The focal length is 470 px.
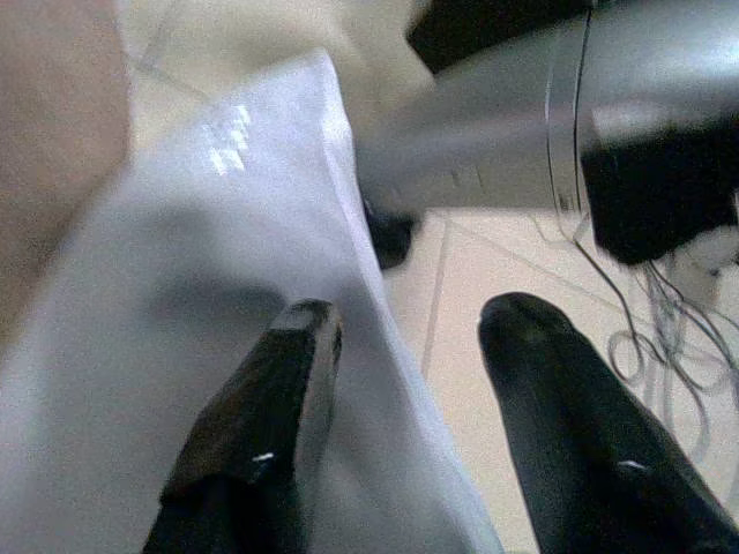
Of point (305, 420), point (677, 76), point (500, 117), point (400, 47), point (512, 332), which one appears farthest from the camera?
point (400, 47)

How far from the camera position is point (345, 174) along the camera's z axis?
310mm

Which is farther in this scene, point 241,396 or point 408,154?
point 408,154

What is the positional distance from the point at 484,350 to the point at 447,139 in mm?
215

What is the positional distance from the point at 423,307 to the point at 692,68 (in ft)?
1.962

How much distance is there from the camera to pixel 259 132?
10.15 inches

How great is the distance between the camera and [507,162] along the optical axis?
0.273m

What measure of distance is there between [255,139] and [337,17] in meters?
0.693

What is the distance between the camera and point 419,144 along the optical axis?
0.307 m

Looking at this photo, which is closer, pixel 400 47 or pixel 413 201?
pixel 413 201

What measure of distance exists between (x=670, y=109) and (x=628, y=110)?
0.017m

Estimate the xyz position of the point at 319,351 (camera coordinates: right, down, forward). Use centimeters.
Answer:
(-0.8, 1.2, 7.6)

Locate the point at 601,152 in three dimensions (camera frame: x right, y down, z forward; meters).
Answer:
(0.113, -0.061, 0.230)

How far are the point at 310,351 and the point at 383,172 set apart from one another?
283mm

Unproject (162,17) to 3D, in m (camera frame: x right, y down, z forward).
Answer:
(-0.304, -0.377, 0.682)

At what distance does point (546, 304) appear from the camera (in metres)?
0.094

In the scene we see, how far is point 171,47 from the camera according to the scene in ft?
2.236

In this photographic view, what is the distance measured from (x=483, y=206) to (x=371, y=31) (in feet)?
2.187

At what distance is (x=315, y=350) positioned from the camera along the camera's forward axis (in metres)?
0.075

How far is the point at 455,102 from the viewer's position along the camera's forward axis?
0.936ft

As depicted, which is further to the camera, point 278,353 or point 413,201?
point 413,201

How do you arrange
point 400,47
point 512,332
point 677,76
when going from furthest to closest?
point 400,47
point 677,76
point 512,332

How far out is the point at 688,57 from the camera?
0.206 meters
